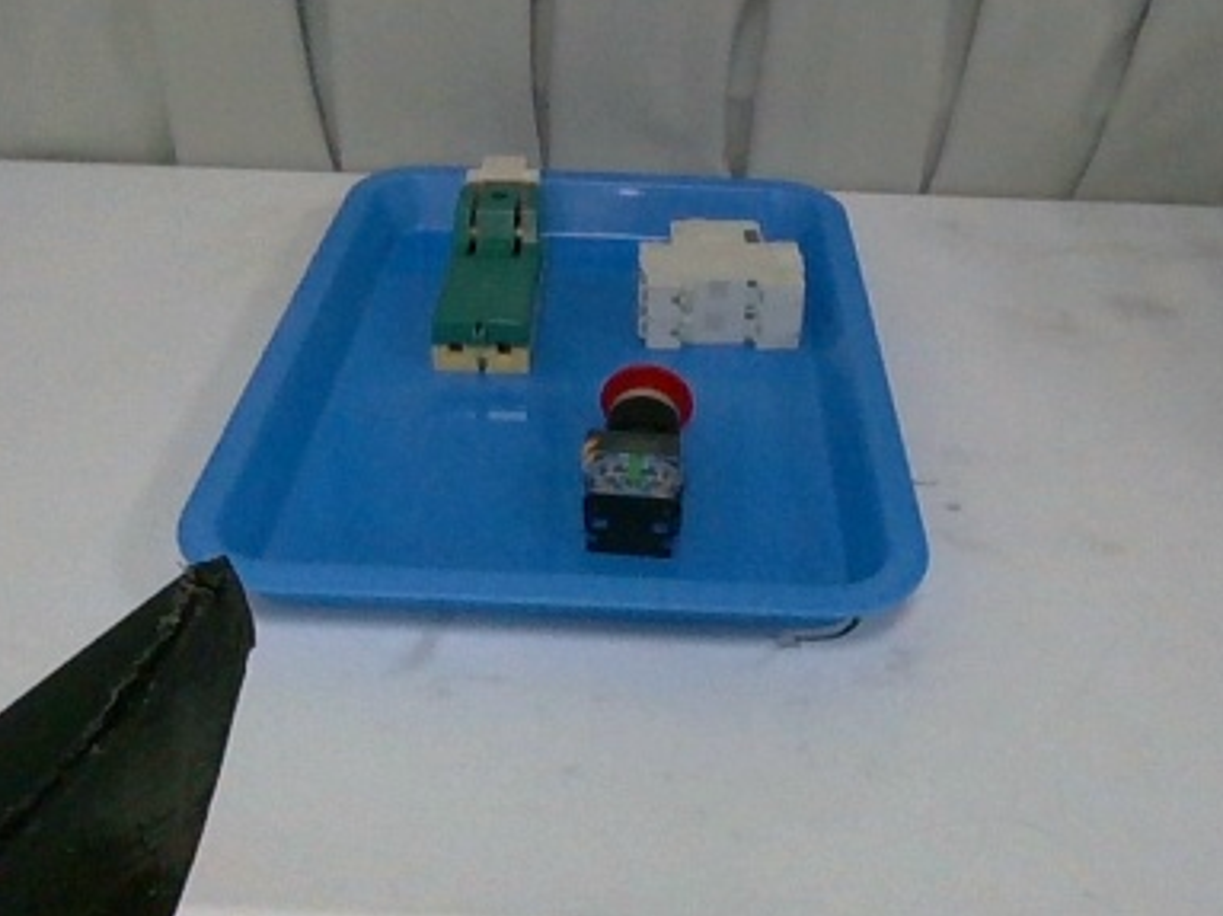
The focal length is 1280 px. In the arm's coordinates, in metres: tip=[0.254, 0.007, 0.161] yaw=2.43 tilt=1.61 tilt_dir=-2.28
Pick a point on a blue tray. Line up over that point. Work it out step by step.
Blue tray: pixel (407, 483)
Where the gripper would land: below the image
Error right in the image ≈ -0.089 m
Error up in the image ≈ 0.346 m
Image right, in the arm's axes = (cos(yaw), sin(yaw)) = (cos(2.43), sin(2.43)) = (-0.757, 0.653)
Image up, in the arm's axes = (-sin(yaw), cos(yaw)) = (-0.653, -0.757)
Move = error right * image right + error up * image up = -0.089 * (-0.757, 0.653) + 0.346 * (-0.653, -0.757) = (-0.159, -0.320) m
Goal = tip + move = (0.254, 0.007) + (-0.159, -0.320) = (0.095, -0.313) m
Distance to move = sqrt((-0.159)^2 + (-0.320)^2) = 0.357 m
Lined up before moving (within 0.02 m)? 0.357 >= 0.02, so no
